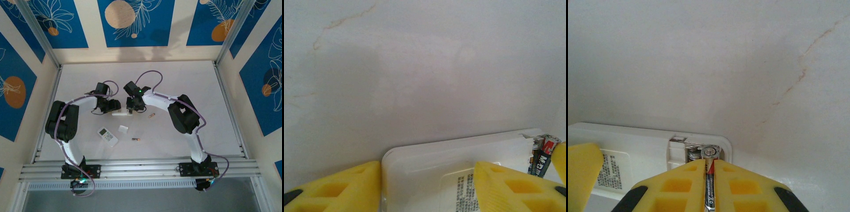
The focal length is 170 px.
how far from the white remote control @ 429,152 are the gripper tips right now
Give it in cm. 1.1 centimetres
